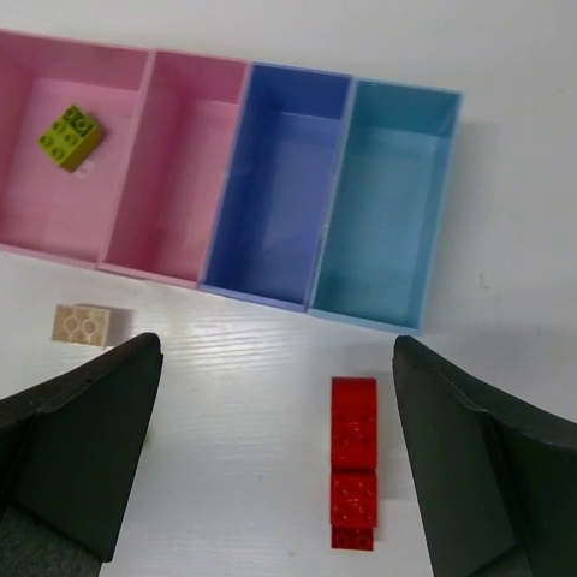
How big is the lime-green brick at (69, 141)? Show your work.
Real size ≈ 4.8 cm
Edges: (52, 159), (92, 119)
Size in pixels = √((92 - 52)² + (159 - 119)²) = 57 px
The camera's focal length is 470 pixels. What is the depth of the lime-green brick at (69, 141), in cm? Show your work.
Depth = focal length × real size / size in pixels = 470 × 4.8 / 57 = 39.6 cm
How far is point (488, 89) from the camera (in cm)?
38.6
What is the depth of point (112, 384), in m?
0.11
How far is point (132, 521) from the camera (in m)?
0.38
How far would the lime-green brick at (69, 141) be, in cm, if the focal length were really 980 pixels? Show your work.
Depth = focal length × real size / size in pixels = 980 × 4.8 / 57 = 82.5 cm
